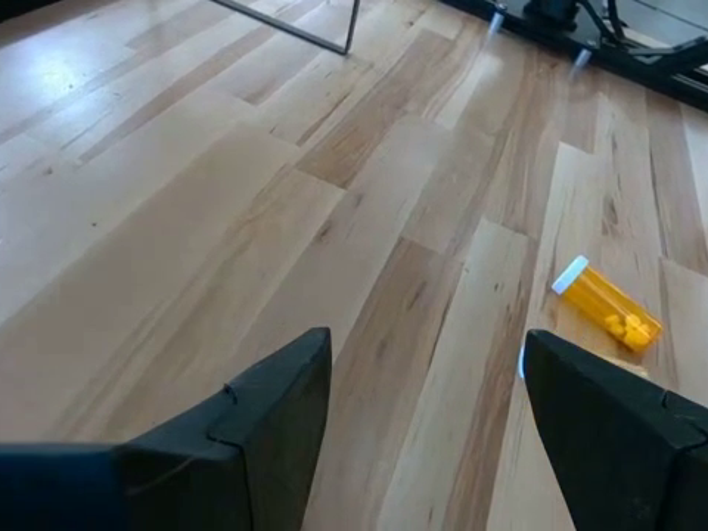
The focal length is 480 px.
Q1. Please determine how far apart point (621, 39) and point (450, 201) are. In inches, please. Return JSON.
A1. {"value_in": 14.6}

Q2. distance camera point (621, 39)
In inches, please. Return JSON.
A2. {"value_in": 20.3}

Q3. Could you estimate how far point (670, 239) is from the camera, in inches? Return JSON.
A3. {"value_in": 13.6}

